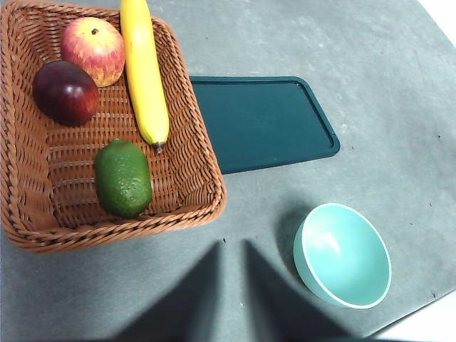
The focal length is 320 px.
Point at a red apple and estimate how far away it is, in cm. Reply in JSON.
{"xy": [94, 40], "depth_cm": 35.1}
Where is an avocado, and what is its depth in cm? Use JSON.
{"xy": [124, 178], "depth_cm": 30.9}
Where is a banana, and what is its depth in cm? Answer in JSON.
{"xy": [144, 70], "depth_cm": 38.6}
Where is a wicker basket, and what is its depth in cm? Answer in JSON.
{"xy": [206, 178], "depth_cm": 35.0}
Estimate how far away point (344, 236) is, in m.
0.43
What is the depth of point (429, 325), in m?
0.43
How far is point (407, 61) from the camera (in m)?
0.79
